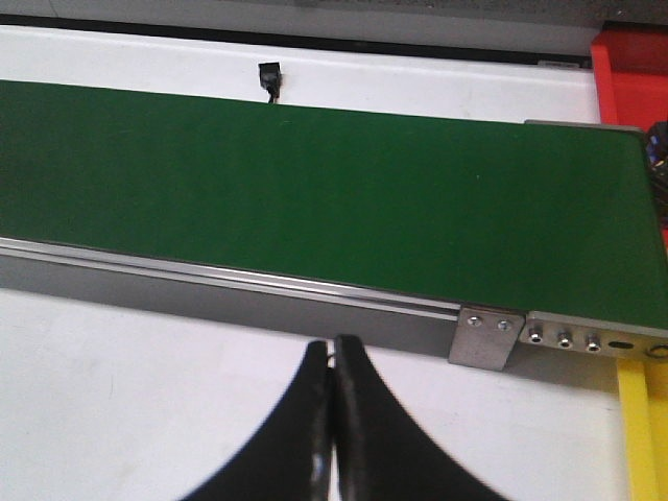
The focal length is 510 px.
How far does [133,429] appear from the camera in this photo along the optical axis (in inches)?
12.54

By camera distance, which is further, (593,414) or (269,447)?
(593,414)

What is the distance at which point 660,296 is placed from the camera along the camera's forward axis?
27.1 centimetres

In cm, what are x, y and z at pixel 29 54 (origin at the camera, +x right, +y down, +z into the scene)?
(-33.6, -20.5, 58.0)

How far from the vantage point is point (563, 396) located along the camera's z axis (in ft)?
1.023

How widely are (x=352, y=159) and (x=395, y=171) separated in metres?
0.031

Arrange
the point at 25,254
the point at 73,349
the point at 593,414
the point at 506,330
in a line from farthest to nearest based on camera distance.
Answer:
1. the point at 73,349
2. the point at 25,254
3. the point at 593,414
4. the point at 506,330

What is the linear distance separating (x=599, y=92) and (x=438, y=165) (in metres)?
0.193

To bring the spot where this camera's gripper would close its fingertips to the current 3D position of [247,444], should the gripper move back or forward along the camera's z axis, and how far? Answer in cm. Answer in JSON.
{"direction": "back", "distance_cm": 4.2}

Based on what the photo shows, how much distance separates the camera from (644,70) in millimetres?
481

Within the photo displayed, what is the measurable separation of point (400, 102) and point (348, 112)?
12.8cm

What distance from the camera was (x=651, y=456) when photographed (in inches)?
10.30

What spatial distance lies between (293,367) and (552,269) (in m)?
0.169

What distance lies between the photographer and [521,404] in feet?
1.020

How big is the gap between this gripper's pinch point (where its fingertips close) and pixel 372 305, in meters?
0.178

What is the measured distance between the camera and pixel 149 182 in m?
0.347

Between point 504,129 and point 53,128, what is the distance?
1.078 feet

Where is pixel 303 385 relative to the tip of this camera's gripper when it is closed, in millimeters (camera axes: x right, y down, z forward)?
(-8, -6, -26)

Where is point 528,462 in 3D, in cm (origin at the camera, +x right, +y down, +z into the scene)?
(11.1, 12.6, 29.1)

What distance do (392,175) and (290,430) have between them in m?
0.272

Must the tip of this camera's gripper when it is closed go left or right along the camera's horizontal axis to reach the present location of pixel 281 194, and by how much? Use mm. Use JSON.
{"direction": "left", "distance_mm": 35}

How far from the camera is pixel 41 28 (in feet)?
2.002

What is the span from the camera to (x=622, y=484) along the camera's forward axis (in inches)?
11.05

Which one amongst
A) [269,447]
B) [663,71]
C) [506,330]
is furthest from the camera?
[663,71]

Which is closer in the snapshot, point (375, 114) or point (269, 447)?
point (269, 447)

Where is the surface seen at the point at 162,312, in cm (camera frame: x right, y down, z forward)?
(-11.9, 5.3, 36.6)

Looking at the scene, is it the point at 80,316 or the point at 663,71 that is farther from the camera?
the point at 663,71
